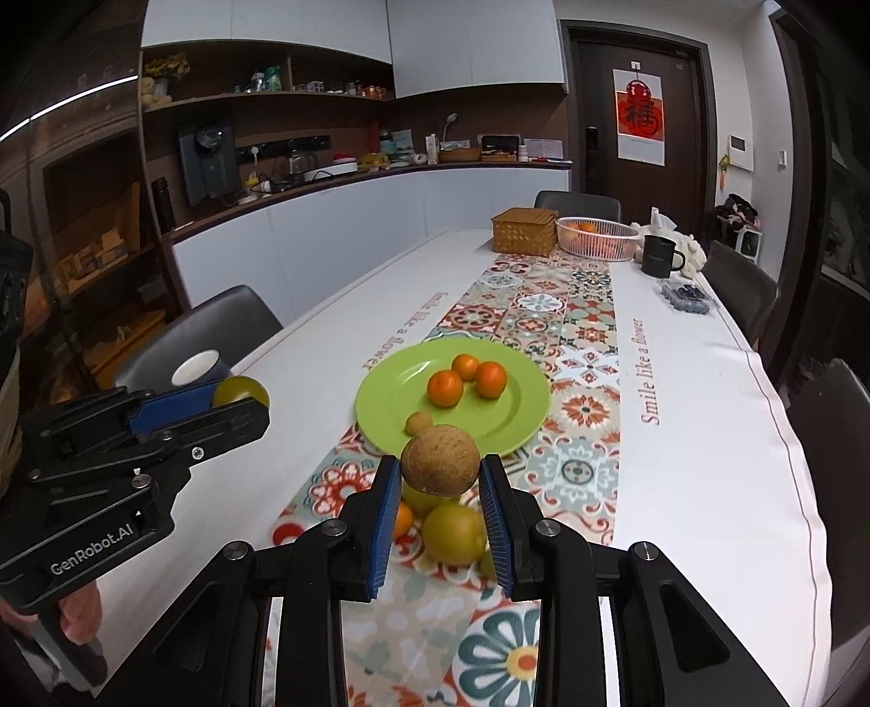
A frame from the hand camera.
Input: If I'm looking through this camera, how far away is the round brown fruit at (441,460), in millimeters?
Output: Maybe 112 mm.
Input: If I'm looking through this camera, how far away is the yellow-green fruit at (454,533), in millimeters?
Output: Maybe 218 mm.
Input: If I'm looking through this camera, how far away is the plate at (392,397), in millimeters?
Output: Maybe 403 mm.
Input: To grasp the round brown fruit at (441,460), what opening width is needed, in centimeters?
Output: Looks like 2.8 cm.
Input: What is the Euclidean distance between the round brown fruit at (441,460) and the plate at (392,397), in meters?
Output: They're about 0.297 m apart.
